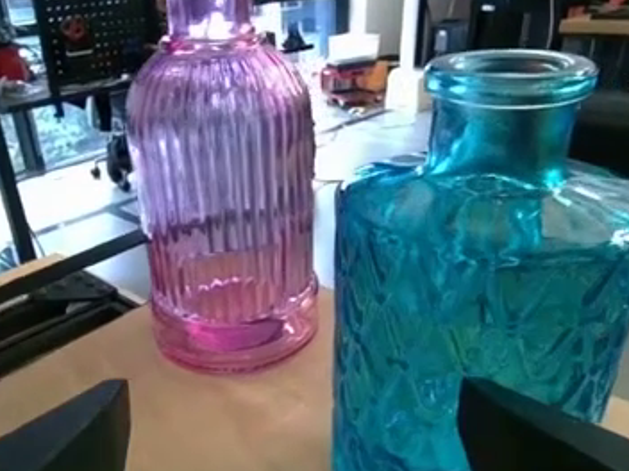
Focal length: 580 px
Along the direction of approach, how far does the teal vase @ (497, 239) lie ahead of the tips? Use a full sentence. Answer: The remaining forward travel before the fingers are even with the teal vase @ (497, 239) is 0.3 in.
L/R offset to the ribbed pink bottle-shaped vase @ (220, 113) from the tips? Use a full sentence. Answer: With respect to the gripper tips, the lateral displacement of the ribbed pink bottle-shaped vase @ (220, 113) is 0.8 in to the left.
Please report the left/right offset of the teal vase @ (497, 239) from the gripper. Use a full sentence. Answer: The side-to-side move that centers the gripper on the teal vase @ (497, 239) is 1.4 in to the right.
In this picture, how far from the camera is the ribbed pink bottle-shaped vase @ (220, 113)? Use a full sentence. Answer: From the lens, the ribbed pink bottle-shaped vase @ (220, 113) is about 6.9 in away.
